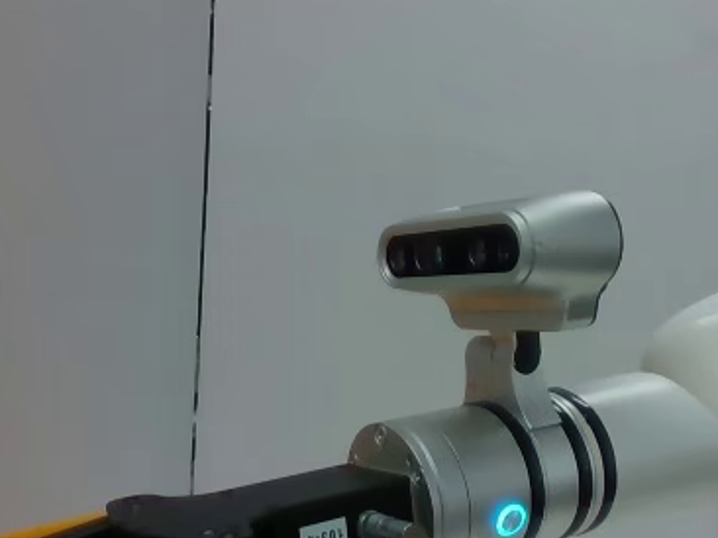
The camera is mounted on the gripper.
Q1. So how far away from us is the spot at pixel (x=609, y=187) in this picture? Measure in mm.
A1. I'd estimate 886 millimeters.

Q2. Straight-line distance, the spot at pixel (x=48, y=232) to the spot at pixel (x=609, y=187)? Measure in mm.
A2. Around 402 millimeters.

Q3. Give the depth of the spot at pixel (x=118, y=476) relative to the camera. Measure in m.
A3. It's roughly 0.851 meters from the lens.

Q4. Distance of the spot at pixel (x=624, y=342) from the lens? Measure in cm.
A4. Close to 87.8 centimeters.

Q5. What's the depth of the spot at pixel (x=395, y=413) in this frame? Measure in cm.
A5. Its depth is about 91.9 centimeters.

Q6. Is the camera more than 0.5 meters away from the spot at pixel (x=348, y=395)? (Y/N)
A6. Y

